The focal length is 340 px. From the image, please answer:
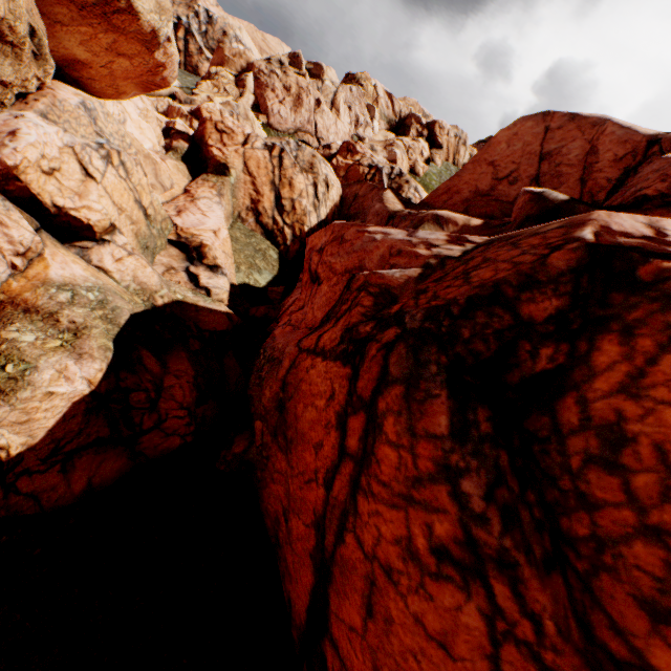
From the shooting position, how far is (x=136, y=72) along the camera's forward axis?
14992 millimetres

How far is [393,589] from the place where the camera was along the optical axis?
5.56 m

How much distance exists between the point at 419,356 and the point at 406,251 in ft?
14.1

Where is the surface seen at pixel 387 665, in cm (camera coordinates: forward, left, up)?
(552, -85, -543)

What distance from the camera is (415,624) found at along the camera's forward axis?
5.23 meters

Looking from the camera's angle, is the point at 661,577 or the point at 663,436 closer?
the point at 661,577

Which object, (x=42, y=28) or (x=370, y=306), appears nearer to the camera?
(x=370, y=306)

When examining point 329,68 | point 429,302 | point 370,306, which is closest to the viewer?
point 429,302

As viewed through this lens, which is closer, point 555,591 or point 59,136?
point 555,591

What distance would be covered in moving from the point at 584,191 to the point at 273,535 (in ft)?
89.5

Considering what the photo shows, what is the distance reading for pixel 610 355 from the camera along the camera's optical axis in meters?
5.02

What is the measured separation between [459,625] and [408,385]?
3422 mm

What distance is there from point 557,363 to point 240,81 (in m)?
42.8

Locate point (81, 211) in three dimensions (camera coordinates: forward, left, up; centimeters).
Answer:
(1171, 887, 434)

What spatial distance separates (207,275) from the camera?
17484 millimetres

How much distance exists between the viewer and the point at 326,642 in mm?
7016

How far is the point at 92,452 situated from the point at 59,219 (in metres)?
7.94

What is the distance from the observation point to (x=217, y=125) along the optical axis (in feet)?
81.9

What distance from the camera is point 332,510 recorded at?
23.4 ft

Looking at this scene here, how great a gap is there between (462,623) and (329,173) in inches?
1184

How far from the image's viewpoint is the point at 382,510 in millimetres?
5875

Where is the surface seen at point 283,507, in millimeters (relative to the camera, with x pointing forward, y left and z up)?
(9625, 1489, -4948)

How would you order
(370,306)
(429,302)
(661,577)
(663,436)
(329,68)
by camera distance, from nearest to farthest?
(661,577) → (663,436) → (429,302) → (370,306) → (329,68)
